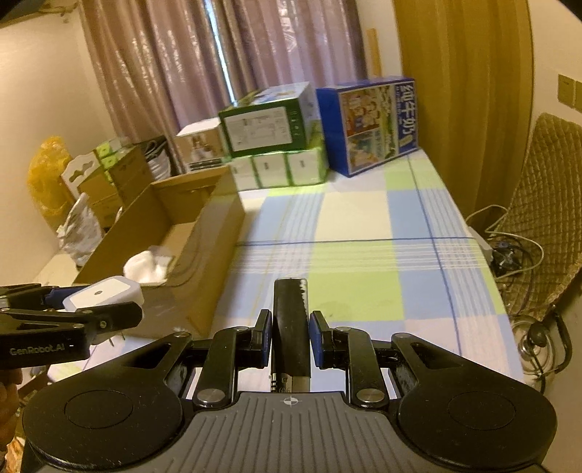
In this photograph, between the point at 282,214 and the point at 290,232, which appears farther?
the point at 282,214

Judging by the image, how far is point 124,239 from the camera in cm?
48.2

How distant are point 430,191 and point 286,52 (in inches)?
49.42

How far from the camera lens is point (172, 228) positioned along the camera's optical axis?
646 mm

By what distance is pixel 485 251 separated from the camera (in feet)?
2.274

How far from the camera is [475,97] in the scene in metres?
0.609

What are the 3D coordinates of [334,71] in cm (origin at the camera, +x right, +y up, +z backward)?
(26.1, 105.5, -133.5)

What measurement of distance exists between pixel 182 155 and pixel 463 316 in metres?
0.770

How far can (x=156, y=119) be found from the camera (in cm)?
160.7

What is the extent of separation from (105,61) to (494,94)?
7.707ft

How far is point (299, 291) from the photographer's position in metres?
0.158

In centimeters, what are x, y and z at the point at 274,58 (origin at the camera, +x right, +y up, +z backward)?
(-9.5, 112.3, -129.8)

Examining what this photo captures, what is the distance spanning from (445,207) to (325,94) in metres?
0.374

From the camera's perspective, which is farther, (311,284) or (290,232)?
(290,232)

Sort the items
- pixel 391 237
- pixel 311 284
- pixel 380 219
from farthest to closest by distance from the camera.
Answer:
1. pixel 380 219
2. pixel 391 237
3. pixel 311 284

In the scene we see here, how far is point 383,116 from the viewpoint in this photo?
2.005 feet

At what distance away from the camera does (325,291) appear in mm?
419

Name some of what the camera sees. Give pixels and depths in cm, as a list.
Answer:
- dark tube (291,320): 14.2 cm
